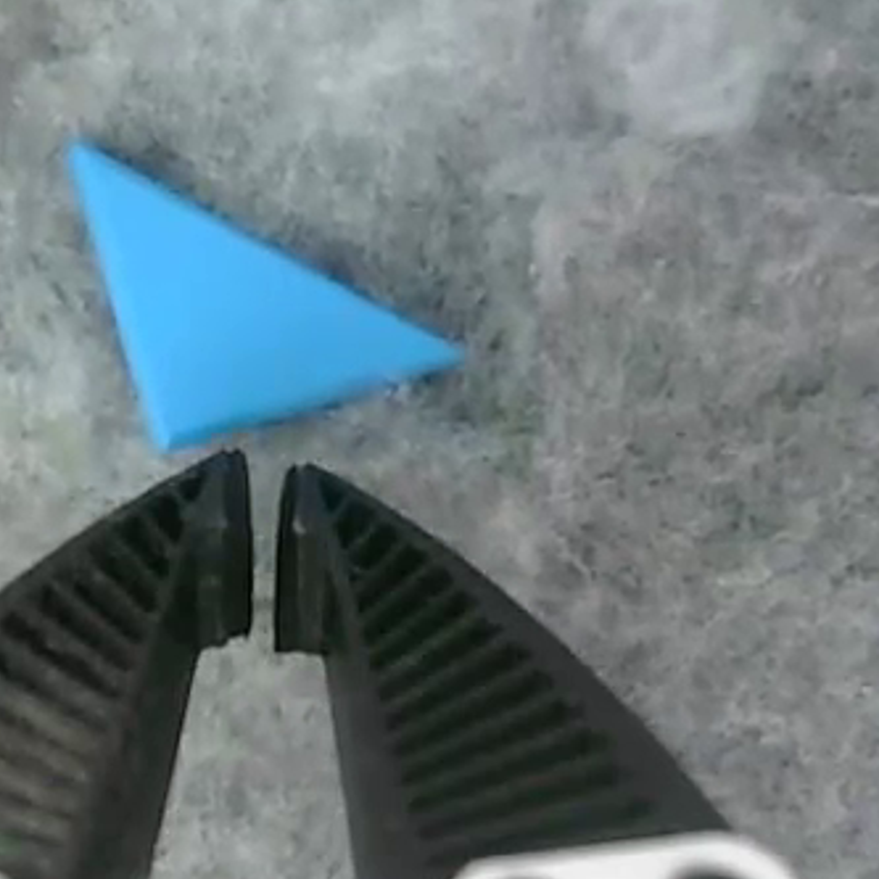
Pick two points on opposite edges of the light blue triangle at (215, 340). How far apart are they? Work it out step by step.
Actual size ≈ 2.4 cm
Endpoints: (157, 447), (269, 244)
Size in the image = sqrt((269 - 157)^2 + (447 - 244)^2) = 232 px
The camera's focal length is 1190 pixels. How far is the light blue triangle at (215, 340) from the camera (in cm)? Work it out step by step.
Depth = focal length * actual size / size in the image = 1190 * 2.4 / 232 = 12.3 cm
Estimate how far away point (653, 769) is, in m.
0.087
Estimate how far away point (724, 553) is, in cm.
13.9
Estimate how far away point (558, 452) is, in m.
0.137
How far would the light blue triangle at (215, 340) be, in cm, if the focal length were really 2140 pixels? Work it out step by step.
Depth = focal length * actual size / size in the image = 2140 * 2.4 / 232 = 22.1 cm
